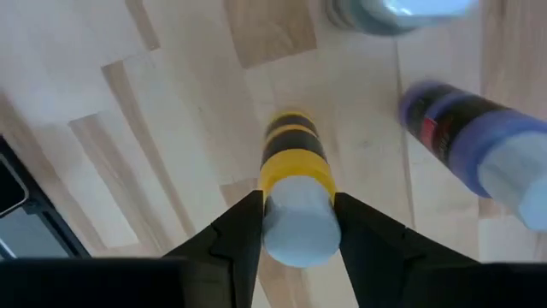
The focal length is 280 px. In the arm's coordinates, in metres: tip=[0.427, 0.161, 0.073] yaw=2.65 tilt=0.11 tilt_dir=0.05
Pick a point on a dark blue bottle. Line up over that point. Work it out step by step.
Dark blue bottle: at (467, 141)
Going straight down, the gripper lands at: (301, 203)
Offset right in the picture ≈ 0.063 m
Offset up in the picture ≈ 0.022 m
Picture right, in the arm's axes = (cos(yaw), sin(yaw)) = (cos(2.65), sin(2.65)) = (-0.882, 0.472)
Picture up, in the arm's axes = (-sin(yaw), cos(yaw)) = (-0.472, -0.882)
Move = offset right × picture right + offset up × picture up = 0.063 × (-0.882, 0.472) + 0.022 × (-0.472, -0.882) = (-0.066, 0.010) m
Target = tip + move = (0.427, 0.161) + (-0.066, 0.010) = (0.361, 0.171) m
Distance to move = √((-0.066)² + 0.010²) = 0.067 m
Already lined up (within 0.02 m)? 0.067 ≥ 0.02, so no
